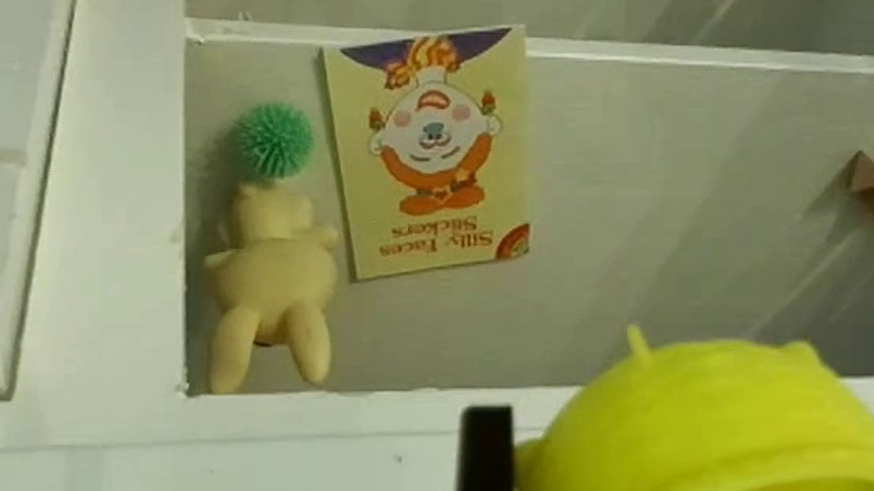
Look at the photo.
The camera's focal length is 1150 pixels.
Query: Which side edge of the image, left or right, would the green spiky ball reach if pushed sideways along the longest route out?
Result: right
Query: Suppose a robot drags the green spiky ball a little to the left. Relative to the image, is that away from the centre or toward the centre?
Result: away from the centre
